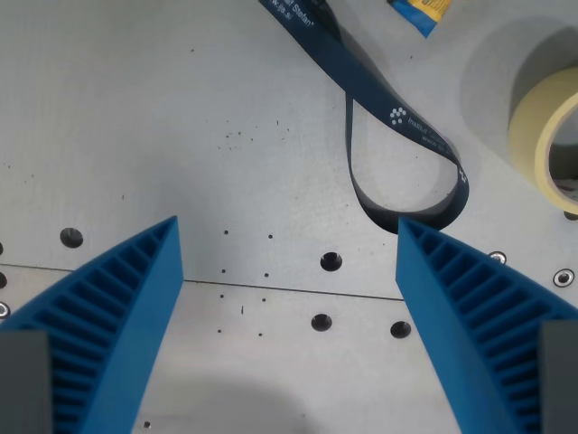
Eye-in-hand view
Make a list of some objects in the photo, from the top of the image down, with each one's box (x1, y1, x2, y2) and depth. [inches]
- dark blue lanyard: [259, 0, 469, 233]; 14.3 in
- beige masking tape roll: [508, 68, 578, 214]; 14.6 in

